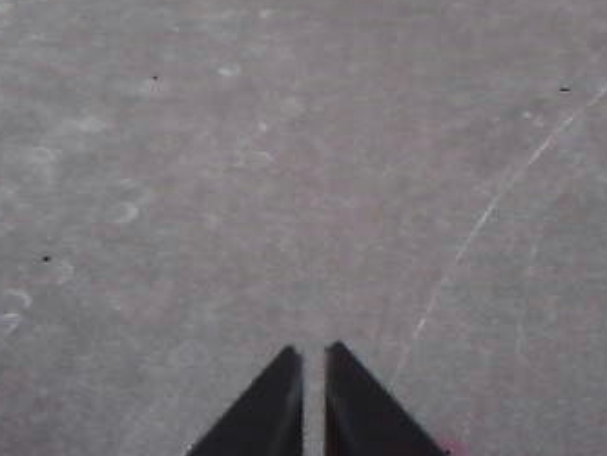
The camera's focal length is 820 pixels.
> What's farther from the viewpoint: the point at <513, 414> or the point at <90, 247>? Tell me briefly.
The point at <90, 247> is farther.
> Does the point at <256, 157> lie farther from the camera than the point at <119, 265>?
Yes.
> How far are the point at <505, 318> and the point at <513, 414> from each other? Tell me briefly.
approx 0.046 m
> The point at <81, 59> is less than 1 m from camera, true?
Yes.
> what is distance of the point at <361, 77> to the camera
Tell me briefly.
Looks like 0.458 m.
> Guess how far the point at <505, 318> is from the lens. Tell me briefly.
Roughly 0.307 m.
